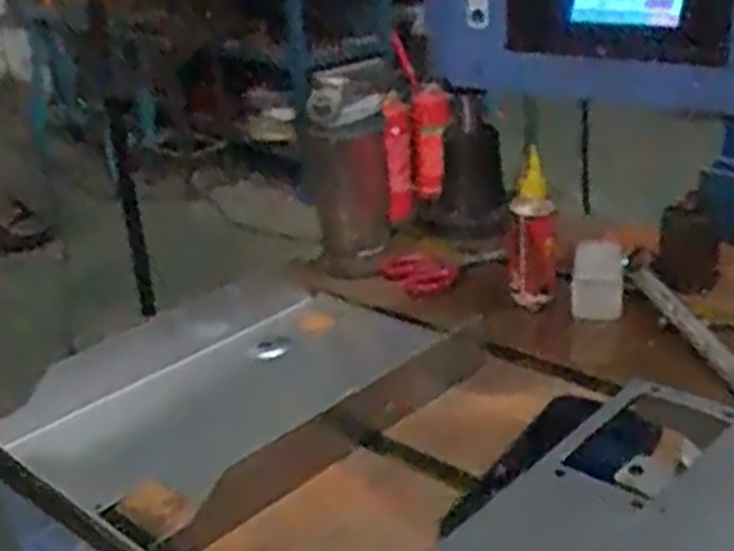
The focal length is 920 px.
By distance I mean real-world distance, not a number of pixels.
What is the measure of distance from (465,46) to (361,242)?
21.6cm

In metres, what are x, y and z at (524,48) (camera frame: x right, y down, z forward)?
(0.150, -0.216, 0.882)

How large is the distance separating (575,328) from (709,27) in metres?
0.262

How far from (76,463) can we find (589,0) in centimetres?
56.7

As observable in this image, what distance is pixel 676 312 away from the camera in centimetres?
73.0

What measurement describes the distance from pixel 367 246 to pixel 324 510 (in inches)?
15.14

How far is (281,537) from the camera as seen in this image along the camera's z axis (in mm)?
579

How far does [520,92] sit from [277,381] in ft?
1.241

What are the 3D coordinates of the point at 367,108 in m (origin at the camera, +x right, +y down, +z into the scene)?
(0.000, -0.158, 0.881)

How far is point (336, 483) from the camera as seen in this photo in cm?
59.3

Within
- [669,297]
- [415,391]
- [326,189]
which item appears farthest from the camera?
[326,189]

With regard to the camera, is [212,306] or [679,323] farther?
[212,306]

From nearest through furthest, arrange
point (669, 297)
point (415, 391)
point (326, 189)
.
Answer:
point (415, 391) < point (669, 297) < point (326, 189)

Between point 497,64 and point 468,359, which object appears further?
point 497,64

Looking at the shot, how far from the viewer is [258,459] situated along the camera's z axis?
540 mm

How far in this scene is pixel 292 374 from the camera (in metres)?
0.763

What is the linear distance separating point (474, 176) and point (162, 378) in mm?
391

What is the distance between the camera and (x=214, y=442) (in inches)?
28.88

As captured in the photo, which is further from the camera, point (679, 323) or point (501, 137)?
point (501, 137)

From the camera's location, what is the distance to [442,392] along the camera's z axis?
684 millimetres

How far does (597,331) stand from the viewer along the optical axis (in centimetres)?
75.8

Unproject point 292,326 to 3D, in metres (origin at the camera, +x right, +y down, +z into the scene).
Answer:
(-0.063, 0.044, 0.796)

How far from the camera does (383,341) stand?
77.8cm
